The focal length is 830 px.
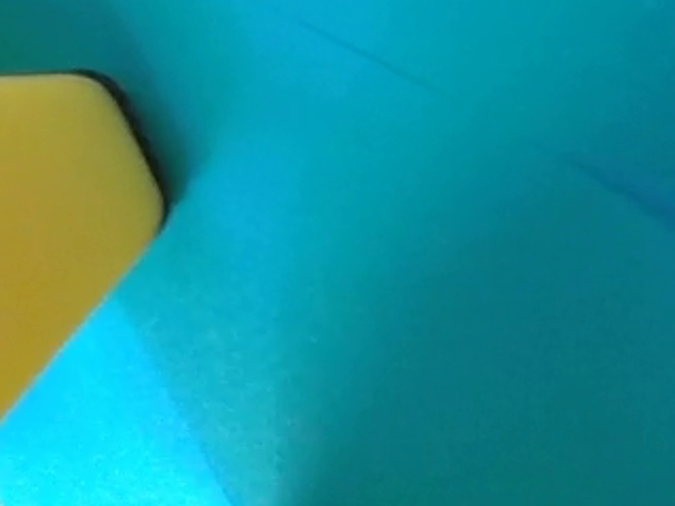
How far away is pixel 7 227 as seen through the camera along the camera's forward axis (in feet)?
0.205

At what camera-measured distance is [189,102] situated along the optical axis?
0.070 m

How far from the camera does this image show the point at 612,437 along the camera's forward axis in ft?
0.201

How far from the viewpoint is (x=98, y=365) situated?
9.8cm

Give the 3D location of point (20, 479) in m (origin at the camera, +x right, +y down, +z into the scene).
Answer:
(-0.051, 0.036, 0.128)

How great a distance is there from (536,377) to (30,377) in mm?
39

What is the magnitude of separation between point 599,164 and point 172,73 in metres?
0.036

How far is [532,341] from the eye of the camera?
0.203 feet

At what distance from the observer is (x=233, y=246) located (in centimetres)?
7.5

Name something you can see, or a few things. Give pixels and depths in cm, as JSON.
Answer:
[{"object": "paper", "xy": [521, 265], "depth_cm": 6.0}]

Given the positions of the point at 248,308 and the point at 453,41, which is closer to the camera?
the point at 453,41

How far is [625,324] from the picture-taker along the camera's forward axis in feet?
0.188

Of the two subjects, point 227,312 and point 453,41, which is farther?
point 227,312

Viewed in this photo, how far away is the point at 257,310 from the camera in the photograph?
77 millimetres

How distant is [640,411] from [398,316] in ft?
0.063

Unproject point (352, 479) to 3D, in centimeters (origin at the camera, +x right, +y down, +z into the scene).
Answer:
(0.1, 2.1, 7.8)
